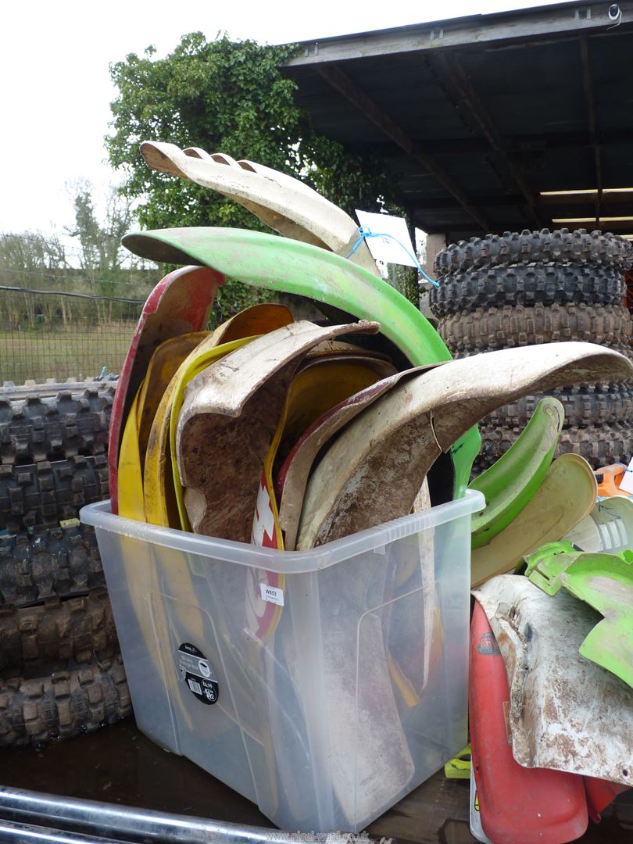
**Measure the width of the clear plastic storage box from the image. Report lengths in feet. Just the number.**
1.5

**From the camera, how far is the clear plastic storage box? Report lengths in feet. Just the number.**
4.5

